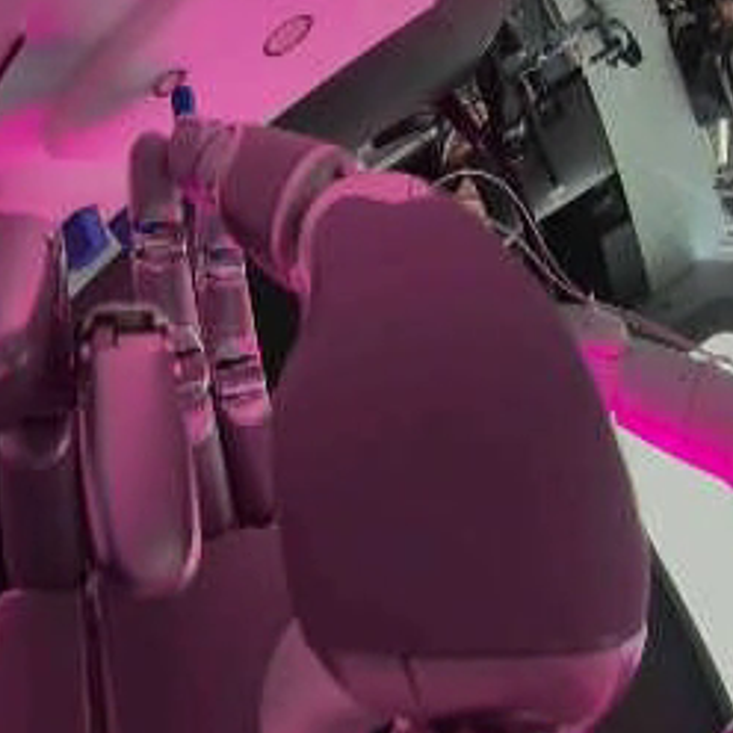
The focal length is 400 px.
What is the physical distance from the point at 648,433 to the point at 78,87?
0.548 m

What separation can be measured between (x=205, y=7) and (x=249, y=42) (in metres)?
0.036

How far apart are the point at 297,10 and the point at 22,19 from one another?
108 millimetres

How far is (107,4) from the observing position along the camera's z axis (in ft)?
0.204

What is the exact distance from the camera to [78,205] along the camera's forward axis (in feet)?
0.451

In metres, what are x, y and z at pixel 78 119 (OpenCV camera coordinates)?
(-0.090, -0.061, 0.092)

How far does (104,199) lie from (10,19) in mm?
134

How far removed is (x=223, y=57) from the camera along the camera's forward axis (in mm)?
116

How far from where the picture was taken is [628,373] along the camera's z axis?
423mm

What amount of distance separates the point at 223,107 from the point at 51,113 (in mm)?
89

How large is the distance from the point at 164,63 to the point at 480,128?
0.579m

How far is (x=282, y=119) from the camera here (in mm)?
243

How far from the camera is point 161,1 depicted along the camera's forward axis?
7.3 cm

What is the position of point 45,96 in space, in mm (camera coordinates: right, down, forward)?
(-85, -57, 73)

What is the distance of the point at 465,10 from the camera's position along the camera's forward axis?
25.6 centimetres

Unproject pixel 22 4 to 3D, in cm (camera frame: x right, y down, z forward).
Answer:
(-5.4, -4.5, 3.6)

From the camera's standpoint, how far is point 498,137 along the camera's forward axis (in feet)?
1.820

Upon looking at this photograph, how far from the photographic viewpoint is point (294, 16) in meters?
0.123
